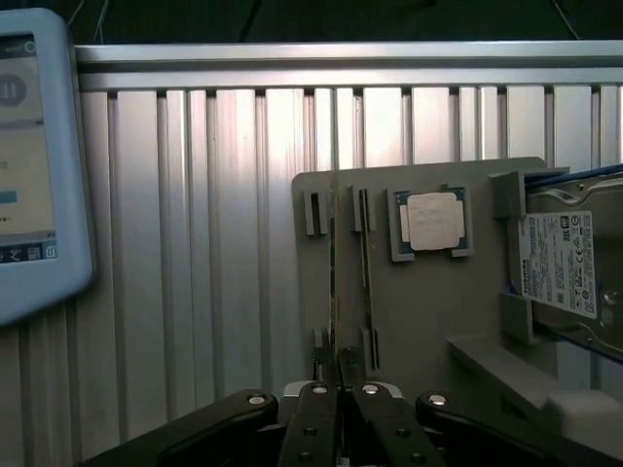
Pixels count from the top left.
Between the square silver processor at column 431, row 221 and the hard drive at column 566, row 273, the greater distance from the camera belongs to the square silver processor.
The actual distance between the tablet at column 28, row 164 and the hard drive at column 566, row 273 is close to 14.7 inches.
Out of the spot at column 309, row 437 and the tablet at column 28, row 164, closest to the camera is the spot at column 309, row 437.
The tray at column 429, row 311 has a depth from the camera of 12.1 inches.
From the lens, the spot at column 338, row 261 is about 12.0 inches away.
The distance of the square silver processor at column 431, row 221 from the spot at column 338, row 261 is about 3.1 inches.
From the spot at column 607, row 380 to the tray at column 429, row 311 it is 6.7 inches.
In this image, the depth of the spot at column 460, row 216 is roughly 11.5 inches.
